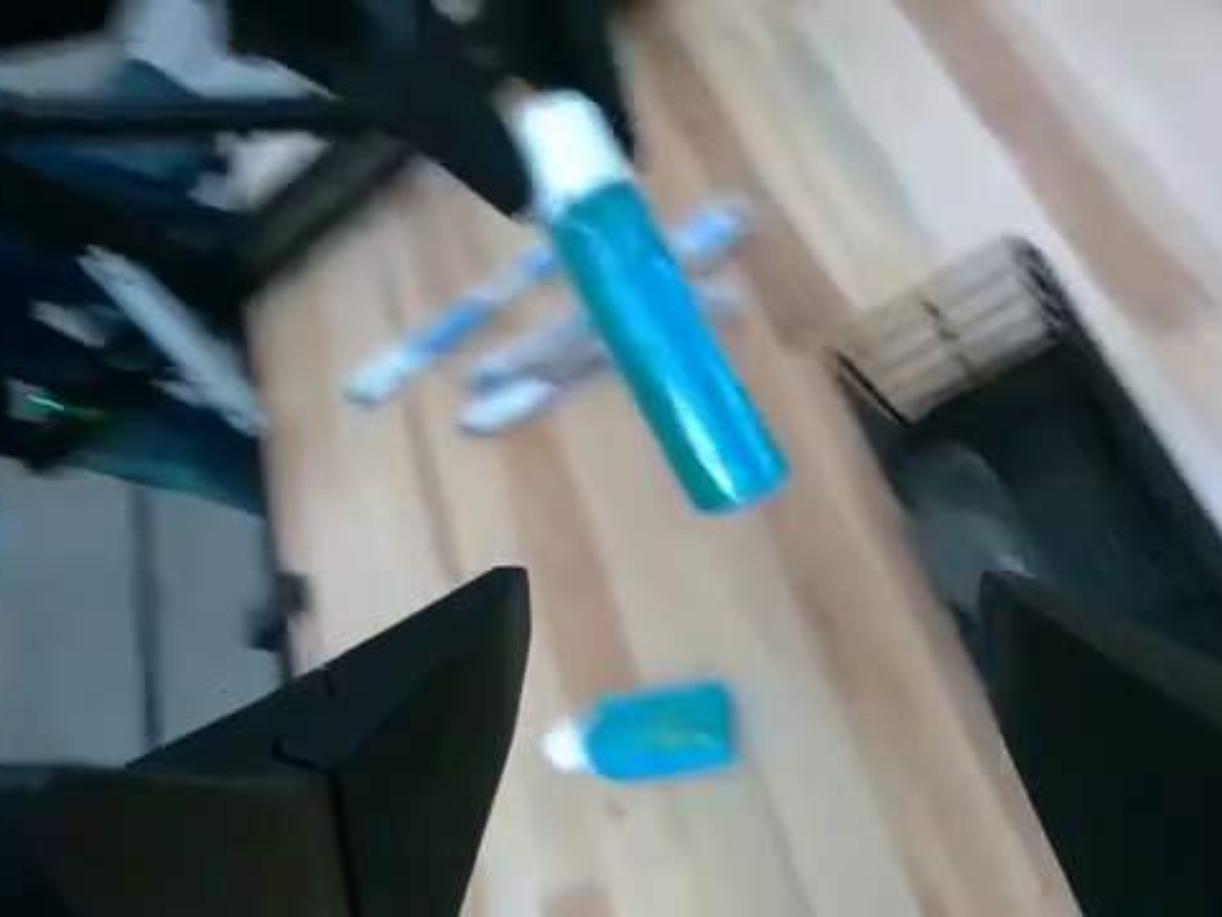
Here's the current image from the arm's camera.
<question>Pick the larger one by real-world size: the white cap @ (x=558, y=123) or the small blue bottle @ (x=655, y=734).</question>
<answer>The small blue bottle.</answer>
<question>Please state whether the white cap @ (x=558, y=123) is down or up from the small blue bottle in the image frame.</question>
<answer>Up.</answer>
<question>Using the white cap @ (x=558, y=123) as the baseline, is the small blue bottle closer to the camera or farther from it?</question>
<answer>Farther.</answer>
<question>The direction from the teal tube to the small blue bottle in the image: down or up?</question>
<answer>Down.</answer>
